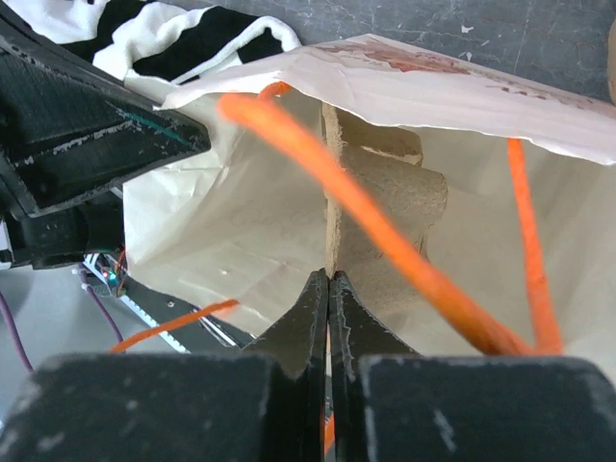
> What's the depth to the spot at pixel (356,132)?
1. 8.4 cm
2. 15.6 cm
2.
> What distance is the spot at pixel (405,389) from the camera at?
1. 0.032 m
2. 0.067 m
1.
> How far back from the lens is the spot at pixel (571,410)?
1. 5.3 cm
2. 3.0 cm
2.
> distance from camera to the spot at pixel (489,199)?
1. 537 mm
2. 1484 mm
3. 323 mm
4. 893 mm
3.
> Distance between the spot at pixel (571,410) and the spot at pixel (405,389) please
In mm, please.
12 mm
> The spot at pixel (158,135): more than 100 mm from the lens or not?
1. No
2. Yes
2.
